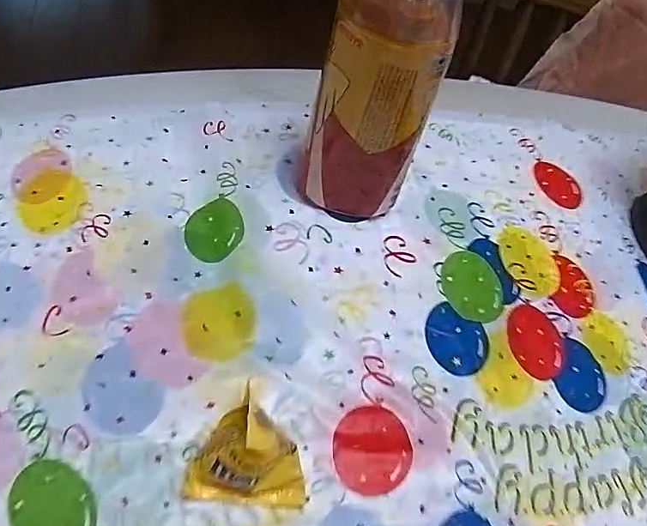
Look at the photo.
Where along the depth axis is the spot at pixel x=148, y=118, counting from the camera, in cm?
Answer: 43.7 centimetres
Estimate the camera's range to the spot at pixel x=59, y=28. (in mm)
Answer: 1662 millimetres
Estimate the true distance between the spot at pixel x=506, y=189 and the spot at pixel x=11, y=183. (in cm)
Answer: 34.6 centimetres
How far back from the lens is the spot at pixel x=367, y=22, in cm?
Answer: 31.3 centimetres
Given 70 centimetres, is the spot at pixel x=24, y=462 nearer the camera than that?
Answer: yes
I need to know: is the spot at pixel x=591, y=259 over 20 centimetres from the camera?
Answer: yes
